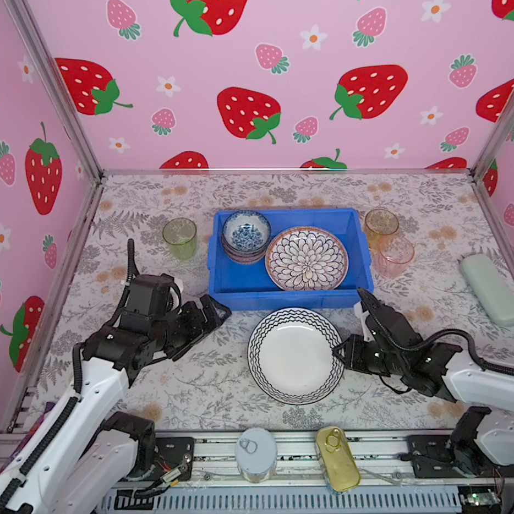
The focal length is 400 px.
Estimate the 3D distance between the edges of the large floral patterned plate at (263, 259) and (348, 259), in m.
0.211
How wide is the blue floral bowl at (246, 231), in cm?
11.4
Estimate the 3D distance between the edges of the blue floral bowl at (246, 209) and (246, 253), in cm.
10.7
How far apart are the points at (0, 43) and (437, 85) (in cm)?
102.5
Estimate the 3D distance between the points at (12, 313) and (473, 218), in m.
1.182
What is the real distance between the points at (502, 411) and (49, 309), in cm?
98.8
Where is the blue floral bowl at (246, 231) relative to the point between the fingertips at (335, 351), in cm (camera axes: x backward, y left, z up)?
-13.6, 20.0, 25.3
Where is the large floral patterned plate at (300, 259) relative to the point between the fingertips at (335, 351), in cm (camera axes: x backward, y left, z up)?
-15.6, 6.2, 18.0
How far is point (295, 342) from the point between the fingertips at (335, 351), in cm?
8.9
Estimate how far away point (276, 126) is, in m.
1.161
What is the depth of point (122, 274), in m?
1.023
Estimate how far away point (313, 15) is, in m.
0.919
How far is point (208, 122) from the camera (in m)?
1.148
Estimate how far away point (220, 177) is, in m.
1.239
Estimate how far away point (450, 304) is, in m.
0.964
